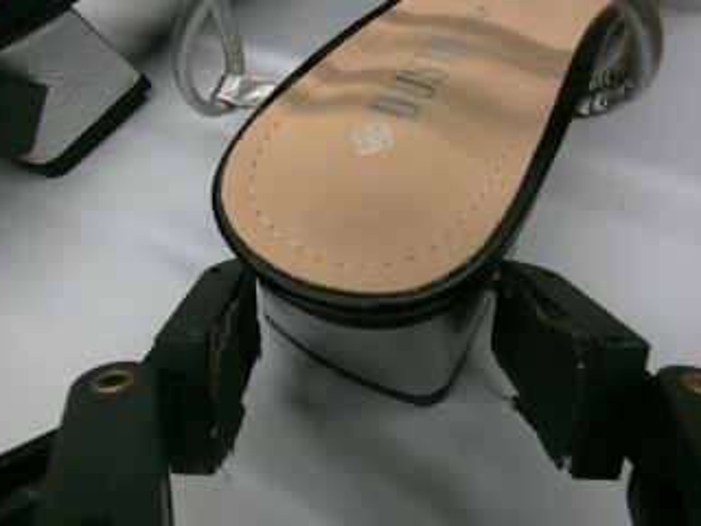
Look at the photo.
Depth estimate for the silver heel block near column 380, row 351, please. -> 9.0 cm
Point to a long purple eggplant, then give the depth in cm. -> Not in the image
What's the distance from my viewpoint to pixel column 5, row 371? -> 12.2 cm
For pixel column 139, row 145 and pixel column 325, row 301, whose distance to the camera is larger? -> Pixel column 139, row 145
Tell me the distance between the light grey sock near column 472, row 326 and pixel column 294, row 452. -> No light grey sock visible
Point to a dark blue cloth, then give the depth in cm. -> No dark blue cloth in this image
